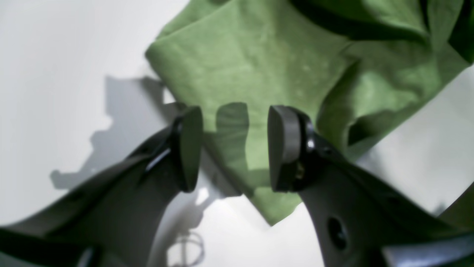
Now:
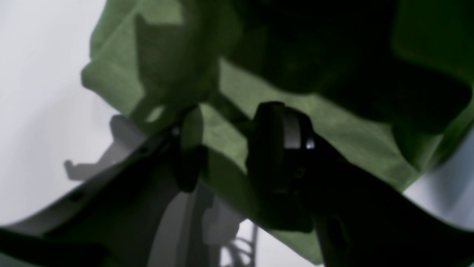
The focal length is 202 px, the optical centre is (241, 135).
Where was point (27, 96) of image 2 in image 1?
[12, 141]
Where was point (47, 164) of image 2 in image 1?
[27, 197]
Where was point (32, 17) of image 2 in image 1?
[22, 81]
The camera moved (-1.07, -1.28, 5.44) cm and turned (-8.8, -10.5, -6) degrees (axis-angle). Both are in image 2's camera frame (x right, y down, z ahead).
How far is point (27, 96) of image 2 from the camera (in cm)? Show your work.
In image 1: (12, 141)
Lens distortion: too large to triangulate
Depth by eye ≈ 12.0 cm
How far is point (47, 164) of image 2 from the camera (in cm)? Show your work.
In image 1: (27, 197)
Lens distortion: small
Corrected for the turn = (27, 197) rotated by (8.8, 10.5, 6) degrees = (94, 141)
Disparity in x = 94 - 47 = 47 px
Pixels from centre = 94 - 241 = -147 px
Depth = (focal length × move right - pixels from centre × move ahead) / disparity = (202 × (-1.07) - (-147) × 5.44) / 47 = (-216.14 - (-799.68)) / 47 = 583.54 / 47 = 12.4 cm
